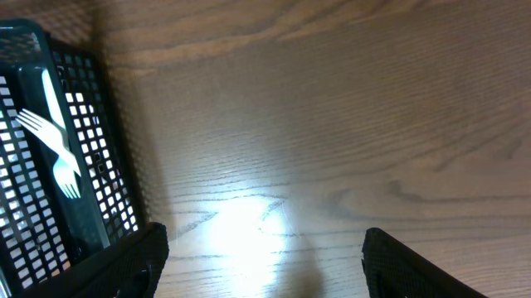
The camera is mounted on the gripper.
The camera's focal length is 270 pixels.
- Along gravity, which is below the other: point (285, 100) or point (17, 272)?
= point (285, 100)
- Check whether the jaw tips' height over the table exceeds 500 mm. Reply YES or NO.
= NO
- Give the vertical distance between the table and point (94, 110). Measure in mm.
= 38
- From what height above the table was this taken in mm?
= 307
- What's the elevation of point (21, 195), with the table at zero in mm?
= 45
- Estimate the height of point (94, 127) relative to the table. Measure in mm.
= 46
